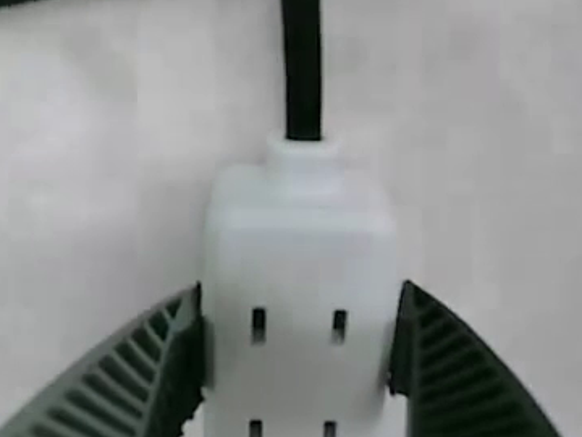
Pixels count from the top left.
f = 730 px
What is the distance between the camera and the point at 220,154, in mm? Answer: 111mm
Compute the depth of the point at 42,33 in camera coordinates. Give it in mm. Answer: 97mm
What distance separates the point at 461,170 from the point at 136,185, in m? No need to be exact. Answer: 0.05m
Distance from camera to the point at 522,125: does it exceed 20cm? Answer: no
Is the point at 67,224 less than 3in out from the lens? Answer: no
